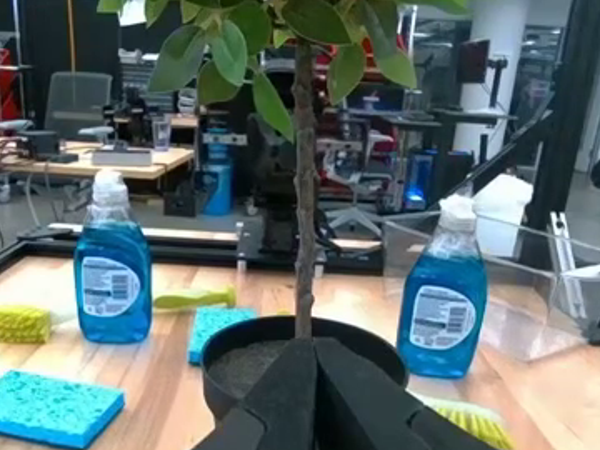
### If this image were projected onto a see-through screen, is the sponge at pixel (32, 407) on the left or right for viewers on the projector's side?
left

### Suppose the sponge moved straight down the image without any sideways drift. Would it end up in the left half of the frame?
yes

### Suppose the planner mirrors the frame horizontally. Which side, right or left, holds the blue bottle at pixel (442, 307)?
left

